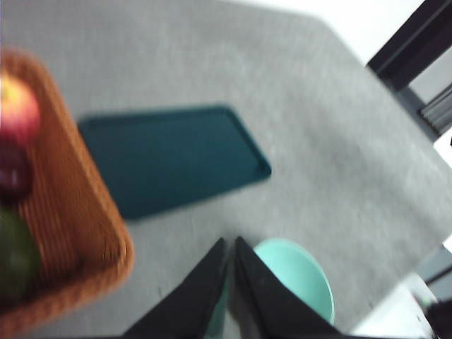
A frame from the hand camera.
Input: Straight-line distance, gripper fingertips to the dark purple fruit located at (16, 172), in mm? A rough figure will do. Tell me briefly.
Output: Looks like 260 mm.
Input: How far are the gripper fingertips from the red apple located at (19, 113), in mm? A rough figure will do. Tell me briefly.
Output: approx 293 mm
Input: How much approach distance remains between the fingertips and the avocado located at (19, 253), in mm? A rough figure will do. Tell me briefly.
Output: The avocado located at (19, 253) is 114 mm ahead.
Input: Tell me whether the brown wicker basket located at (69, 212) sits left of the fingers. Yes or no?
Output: yes
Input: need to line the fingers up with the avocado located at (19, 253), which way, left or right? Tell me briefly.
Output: Left, I think.
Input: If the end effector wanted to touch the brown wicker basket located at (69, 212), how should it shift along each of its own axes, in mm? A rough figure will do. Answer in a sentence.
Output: The gripper should go 166 mm left, 85 mm down and 189 mm forward.
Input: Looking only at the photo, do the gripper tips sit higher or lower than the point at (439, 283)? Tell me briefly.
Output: In the photo, the gripper tips appear higher than the point at (439, 283).
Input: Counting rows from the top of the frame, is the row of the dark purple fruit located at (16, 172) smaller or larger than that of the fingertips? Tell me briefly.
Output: The row number is smaller for the dark purple fruit located at (16, 172).
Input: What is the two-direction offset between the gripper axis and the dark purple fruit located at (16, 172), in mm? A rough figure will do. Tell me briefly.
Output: Move the gripper 196 mm left and 34 mm down.
